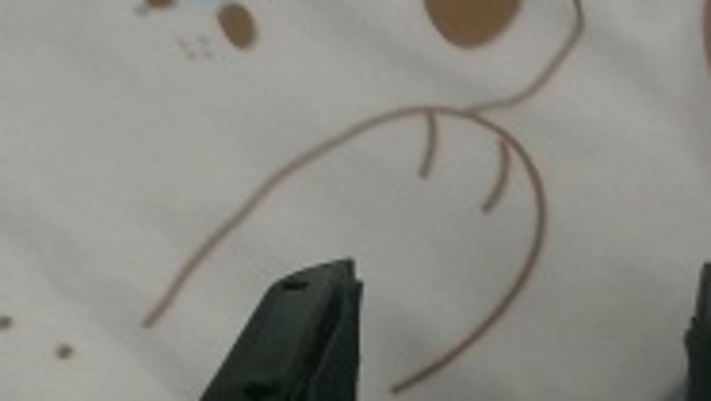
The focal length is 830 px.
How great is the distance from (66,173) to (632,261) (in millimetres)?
103

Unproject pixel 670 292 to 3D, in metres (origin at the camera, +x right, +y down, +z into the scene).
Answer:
(0.051, 0.015, 0.130)

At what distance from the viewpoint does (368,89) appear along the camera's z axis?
16.5cm

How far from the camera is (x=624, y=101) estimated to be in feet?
0.513

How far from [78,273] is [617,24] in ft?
0.373

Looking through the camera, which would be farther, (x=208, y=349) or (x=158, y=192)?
(x=158, y=192)

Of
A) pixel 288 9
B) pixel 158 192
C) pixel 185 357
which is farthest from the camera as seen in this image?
pixel 288 9

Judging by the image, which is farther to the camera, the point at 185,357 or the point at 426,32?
the point at 426,32

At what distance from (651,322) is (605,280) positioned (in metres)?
0.010

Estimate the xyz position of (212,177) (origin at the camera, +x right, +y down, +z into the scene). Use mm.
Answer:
(-25, -4, 156)

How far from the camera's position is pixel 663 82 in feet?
0.519

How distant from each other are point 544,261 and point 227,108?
6.9cm

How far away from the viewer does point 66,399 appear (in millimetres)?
130

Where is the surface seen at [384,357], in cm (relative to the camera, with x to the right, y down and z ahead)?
(0.5, 2.5, 12.9)

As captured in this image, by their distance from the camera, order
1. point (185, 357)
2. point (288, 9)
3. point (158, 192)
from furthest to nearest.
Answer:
point (288, 9) → point (158, 192) → point (185, 357)

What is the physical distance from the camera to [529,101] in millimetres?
159

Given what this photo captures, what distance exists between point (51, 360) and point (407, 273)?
0.191ft

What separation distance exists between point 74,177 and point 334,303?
8.5 cm

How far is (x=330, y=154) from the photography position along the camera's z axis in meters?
0.155

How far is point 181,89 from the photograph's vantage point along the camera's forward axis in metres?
0.170

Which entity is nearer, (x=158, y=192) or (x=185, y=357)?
(x=185, y=357)

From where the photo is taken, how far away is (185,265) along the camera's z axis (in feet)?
0.472

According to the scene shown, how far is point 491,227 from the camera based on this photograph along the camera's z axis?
0.142 meters
